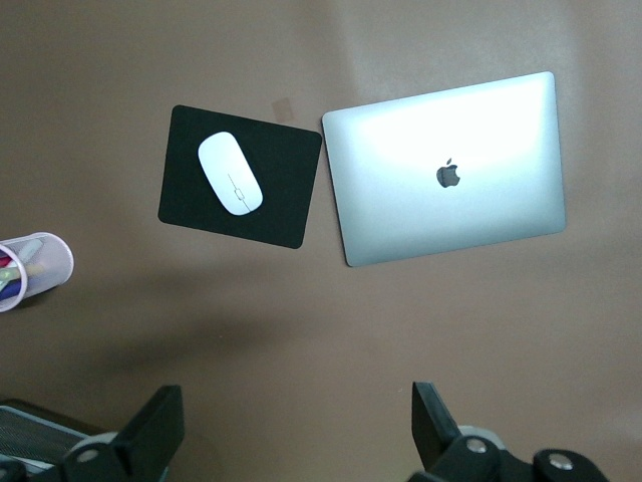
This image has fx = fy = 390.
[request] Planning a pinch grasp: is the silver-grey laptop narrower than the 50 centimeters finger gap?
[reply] yes
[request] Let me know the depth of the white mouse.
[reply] approx. 51 centimeters
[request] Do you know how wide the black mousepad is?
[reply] approx. 20 centimeters
